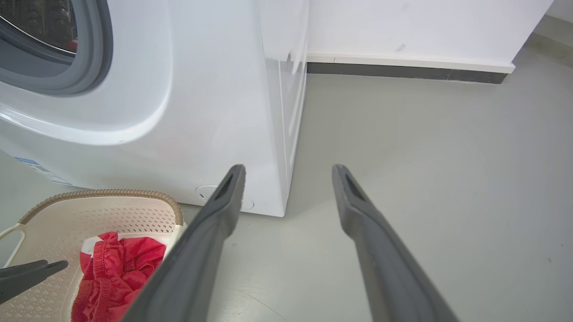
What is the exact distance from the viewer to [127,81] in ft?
0.83

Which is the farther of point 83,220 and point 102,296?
point 83,220

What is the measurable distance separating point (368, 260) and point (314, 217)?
43.7 cm

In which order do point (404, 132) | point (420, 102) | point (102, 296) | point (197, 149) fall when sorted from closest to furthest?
point (197, 149) → point (102, 296) → point (404, 132) → point (420, 102)

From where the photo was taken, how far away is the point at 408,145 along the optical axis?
599mm

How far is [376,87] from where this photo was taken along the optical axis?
760 millimetres

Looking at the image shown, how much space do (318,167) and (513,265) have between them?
0.44 m

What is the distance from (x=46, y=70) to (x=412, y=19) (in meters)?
0.85

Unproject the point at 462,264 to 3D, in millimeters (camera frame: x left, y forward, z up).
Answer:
(-349, 415, -209)

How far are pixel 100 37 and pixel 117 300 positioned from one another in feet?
1.31

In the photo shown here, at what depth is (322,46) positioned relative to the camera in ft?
2.49

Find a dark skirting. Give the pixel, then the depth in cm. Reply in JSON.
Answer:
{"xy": [403, 71], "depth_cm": 76.4}

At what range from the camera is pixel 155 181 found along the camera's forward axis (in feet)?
1.36

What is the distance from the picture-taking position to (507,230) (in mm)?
446

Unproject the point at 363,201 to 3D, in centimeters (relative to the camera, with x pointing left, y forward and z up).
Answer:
(-3.1, 8.7, -1.7)

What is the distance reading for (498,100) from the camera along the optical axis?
68.5 cm

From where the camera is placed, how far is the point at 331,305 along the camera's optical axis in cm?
39.2

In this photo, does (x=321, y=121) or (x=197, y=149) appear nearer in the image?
(x=197, y=149)
